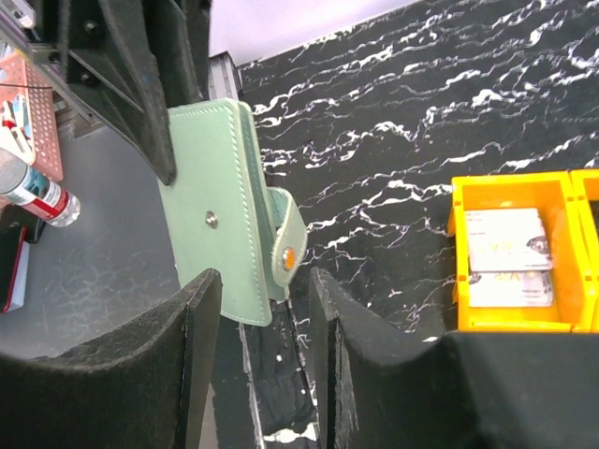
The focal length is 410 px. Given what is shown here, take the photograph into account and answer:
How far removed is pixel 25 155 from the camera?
744mm

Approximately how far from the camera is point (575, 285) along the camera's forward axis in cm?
41.3

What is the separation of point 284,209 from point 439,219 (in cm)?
39.7

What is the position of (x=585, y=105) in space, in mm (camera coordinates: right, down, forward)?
(391, -164, 568)

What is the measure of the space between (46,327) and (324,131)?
0.54 metres

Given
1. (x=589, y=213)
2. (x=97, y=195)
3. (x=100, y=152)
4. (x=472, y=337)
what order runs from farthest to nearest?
(x=100, y=152)
(x=97, y=195)
(x=589, y=213)
(x=472, y=337)

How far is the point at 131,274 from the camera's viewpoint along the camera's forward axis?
0.62m

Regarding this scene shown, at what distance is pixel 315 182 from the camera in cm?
61.5

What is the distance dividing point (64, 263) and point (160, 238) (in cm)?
18.5

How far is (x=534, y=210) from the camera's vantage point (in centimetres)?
49.7

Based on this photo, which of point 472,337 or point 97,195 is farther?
point 97,195

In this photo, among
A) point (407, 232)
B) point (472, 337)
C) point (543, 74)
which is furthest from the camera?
point (543, 74)

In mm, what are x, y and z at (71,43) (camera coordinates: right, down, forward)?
(-110, -87, 191)

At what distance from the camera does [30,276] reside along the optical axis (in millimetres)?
676

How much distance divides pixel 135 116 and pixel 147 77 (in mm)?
27

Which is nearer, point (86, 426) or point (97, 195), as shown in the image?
point (86, 426)

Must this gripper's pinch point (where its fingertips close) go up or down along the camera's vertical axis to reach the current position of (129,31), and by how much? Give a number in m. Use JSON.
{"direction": "up", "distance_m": 0.103}

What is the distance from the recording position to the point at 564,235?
0.43 metres

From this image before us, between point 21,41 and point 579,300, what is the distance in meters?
0.86

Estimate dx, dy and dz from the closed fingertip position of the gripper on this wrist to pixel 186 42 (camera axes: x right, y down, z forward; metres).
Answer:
(-0.041, -0.107, 0.044)

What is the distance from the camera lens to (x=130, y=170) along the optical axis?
2.387 feet

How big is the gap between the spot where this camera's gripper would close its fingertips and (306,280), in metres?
0.40

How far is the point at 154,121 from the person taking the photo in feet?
0.62

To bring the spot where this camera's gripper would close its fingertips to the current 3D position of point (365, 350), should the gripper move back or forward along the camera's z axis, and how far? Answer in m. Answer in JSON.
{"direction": "back", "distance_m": 0.077}

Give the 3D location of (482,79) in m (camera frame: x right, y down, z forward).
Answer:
(0.279, -0.222, 0.629)

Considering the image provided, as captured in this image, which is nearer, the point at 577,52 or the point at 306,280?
the point at 306,280

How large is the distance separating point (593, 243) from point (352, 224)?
0.889 ft
